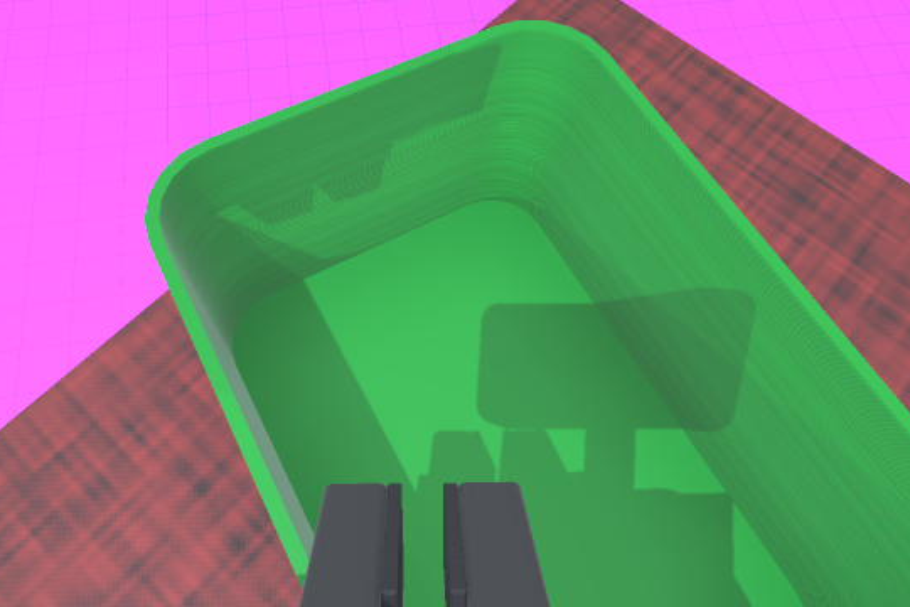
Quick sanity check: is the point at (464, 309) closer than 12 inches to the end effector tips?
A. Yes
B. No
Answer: A
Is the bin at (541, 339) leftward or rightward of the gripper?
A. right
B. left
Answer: A
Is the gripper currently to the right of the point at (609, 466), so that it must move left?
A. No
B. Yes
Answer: A
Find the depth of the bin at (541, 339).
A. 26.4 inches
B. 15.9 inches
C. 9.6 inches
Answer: C
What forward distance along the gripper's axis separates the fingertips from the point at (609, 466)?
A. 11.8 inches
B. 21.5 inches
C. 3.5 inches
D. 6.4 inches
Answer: C
